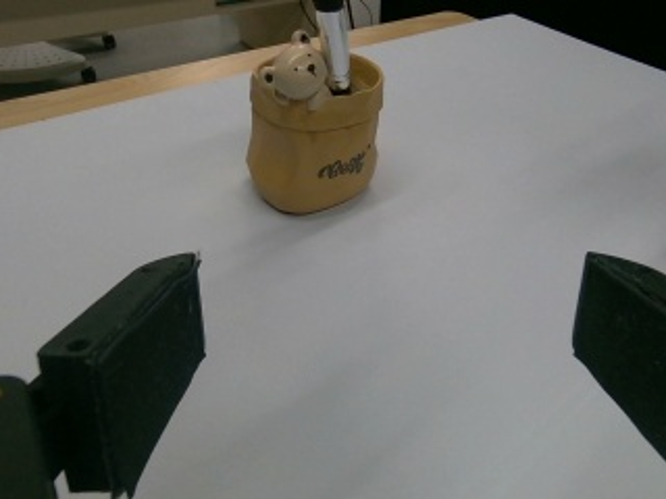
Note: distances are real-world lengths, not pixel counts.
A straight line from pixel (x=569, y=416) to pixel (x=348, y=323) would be 11.0 cm long.
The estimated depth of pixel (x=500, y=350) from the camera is 22.3 cm.
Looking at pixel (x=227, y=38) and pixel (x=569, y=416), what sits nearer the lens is pixel (x=569, y=416).
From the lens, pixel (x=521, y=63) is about 49.8 cm away.
